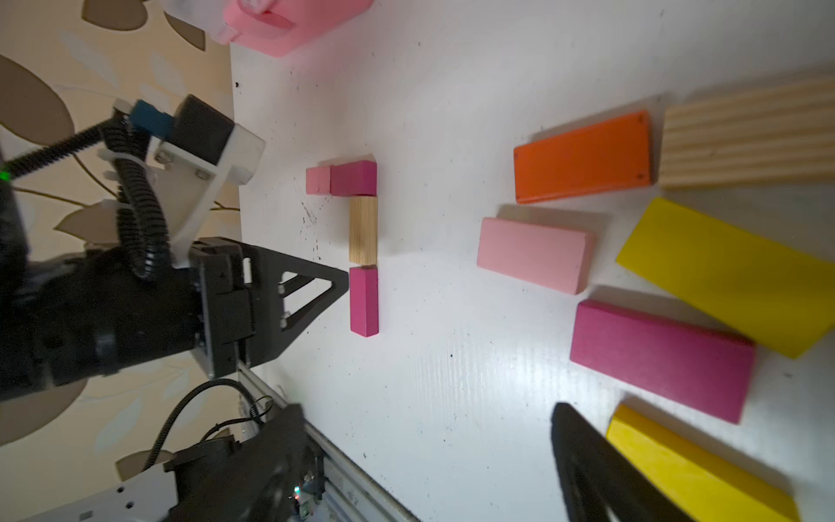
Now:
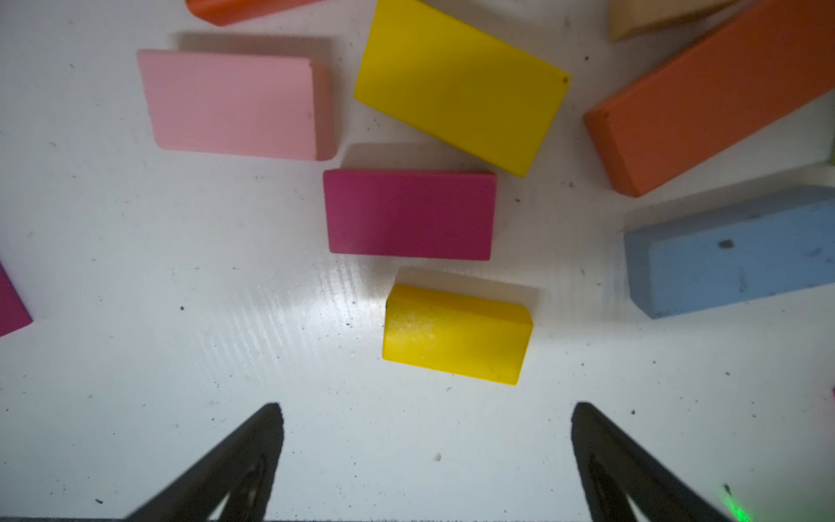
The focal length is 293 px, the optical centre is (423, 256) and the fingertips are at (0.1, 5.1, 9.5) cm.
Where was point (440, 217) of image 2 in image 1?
[684, 365]
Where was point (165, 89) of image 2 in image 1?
[491, 239]
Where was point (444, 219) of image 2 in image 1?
[689, 369]
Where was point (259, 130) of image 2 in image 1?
[538, 270]
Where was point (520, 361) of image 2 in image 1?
out of view
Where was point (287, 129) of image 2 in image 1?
[558, 272]
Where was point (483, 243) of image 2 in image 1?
[731, 405]
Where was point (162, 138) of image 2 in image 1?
[480, 261]
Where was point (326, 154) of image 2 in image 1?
[580, 290]
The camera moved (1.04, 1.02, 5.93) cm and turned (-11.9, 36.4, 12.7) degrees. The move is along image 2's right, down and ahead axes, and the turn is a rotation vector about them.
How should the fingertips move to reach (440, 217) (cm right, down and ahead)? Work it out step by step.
Same point in image 1: (684, 365)
Lens distortion: small, but non-square pixels can throw off triangulation
Depth by eye ≈ 10.4 cm
Right of the camera = (x − centre x) × depth / focal length = (440 − 423) × 10.4 / 293 = 0.6 cm
Down from the camera = (y − centre y) × depth / focal length = (217 − 256) × 10.4 / 293 = -1.4 cm
From the fingertips = (right, down, depth) − fingertips = (0.6, -1.4, 10.4) − (0.1, 5.1, 9.5) = (0.5, -6.5, 0.9) cm
Between the fingers? no
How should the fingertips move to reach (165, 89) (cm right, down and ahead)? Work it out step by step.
Same point in image 1: (491, 239)
Lens distortion: small
With the camera's turn undone = (491, 239) rotated by (11.9, -36.4, -12.7) degrees = (282, 178)
Shift in x = 282 − 165 = 117 px
Pixels from centre = 282 − 423 = -141 px
Depth = (focal length × move right − pixels from centre × move ahead) / shift = (293 × 1.04 − (-141) × 5.93) / 117 = (304.72 − (-836.13)) / 117 = 1140.85 / 117 = 9.8 cm
Right of the camera ≈ -8.8 cm
Down from the camera ≈ -5.2 cm
From the fingertips = (right, down, depth) − fingertips = (-8.8, -5.2, 9.8) − (0.1, 5.1, 9.5) = (-8.9, -10.3, 0.3) cm
Between the fingers? no
